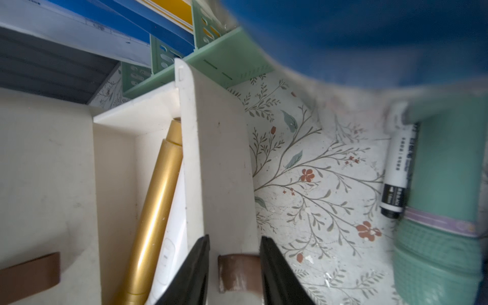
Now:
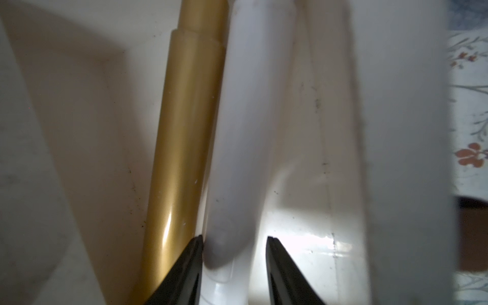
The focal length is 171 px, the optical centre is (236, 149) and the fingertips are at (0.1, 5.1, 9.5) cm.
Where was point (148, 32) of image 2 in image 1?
[155, 128]
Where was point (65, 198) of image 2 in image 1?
[97, 216]
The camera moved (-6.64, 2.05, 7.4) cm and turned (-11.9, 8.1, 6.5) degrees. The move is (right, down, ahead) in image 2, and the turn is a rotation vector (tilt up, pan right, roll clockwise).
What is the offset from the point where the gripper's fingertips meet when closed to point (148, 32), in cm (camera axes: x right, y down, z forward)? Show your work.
In image 1: (155, 128)
Lens distortion: small
Corrected for the turn = (155, 128) rotated by (11.9, -8.1, -6.5) degrees = (114, 99)
Disparity in y = 99 − 32 = 67 px
Pixels from centre = 99 − 149 = -50 px
Depth = (focal length × move down − pixels from centre × move ahead) / disparity = (171 × 2.05 − (-50) × 7.4) / 67 = (350.55 − (-370)) / 67 = 720.55 / 67 = 10.8 cm
Right of the camera ≈ -5.6 cm
Down from the camera ≈ -6.9 cm
Offset = (right, down, depth) − fingertips = (-5.6, -6.9, 10.8) − (0.1, 5.1, 9.5) = (-5.7, -12.0, 1.3) cm
Would the fingertips close on that exact spot? no
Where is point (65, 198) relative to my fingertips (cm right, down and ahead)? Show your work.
In image 1: (97, 216)
Lens distortion: small, but non-square pixels can throw off triangulation
Depth by eye ≈ 7.7 cm
Right of the camera ≈ -7.8 cm
Down from the camera ≈ 2.0 cm
Offset = (right, down, depth) − fingertips = (-7.8, 2.0, 7.7) − (0.1, 5.1, 9.5) = (-7.9, -3.1, -1.8) cm
Would the fingertips close on that exact spot? no
